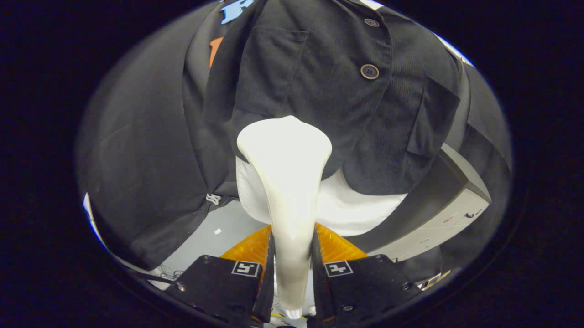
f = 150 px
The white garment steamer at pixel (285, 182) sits 124 millimeters from the camera.
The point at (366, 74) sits 128 millimeters from the camera.
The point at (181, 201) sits 782 millimeters from the camera.
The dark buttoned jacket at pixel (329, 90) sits 152 millimeters from the camera.
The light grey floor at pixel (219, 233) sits 850 millimeters from the camera.
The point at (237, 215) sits 1070 millimeters from the camera.
